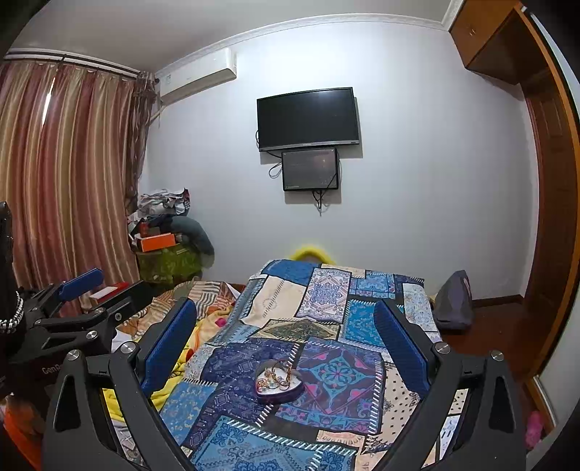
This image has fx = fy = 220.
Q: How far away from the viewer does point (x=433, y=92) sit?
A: Around 1115 millimeters
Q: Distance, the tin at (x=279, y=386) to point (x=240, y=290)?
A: Around 864 millimeters
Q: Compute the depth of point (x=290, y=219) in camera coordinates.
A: Around 1680 millimeters
